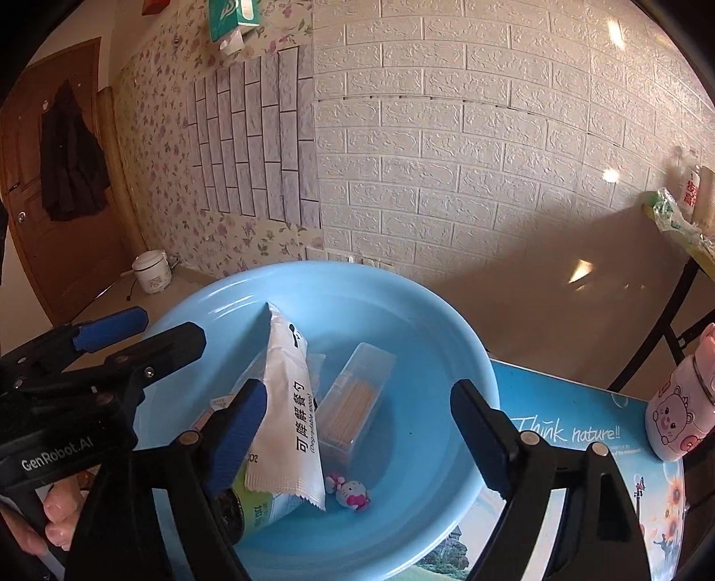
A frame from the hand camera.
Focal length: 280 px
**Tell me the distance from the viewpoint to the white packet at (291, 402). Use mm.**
Approximately 145 mm.

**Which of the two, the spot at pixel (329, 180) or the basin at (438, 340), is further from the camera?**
The spot at pixel (329, 180).

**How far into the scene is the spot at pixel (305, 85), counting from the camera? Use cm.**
Approximately 55.8 cm.

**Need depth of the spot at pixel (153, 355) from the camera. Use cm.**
Approximately 8.9 cm.

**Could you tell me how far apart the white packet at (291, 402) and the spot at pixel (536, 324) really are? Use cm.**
Approximately 77.9 cm.

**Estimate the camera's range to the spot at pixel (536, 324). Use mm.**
Approximately 683 mm.

